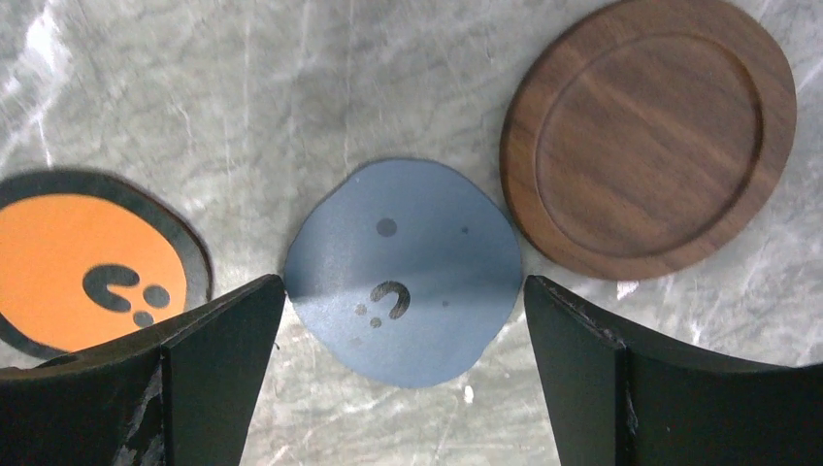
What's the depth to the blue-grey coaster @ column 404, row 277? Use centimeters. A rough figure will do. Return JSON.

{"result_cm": 15}

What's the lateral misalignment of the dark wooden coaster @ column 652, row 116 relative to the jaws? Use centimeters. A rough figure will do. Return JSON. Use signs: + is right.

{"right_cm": 8}

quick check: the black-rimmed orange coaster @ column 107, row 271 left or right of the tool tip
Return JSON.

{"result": "left"}

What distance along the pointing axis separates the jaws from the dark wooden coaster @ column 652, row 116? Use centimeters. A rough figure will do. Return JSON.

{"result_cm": 3}

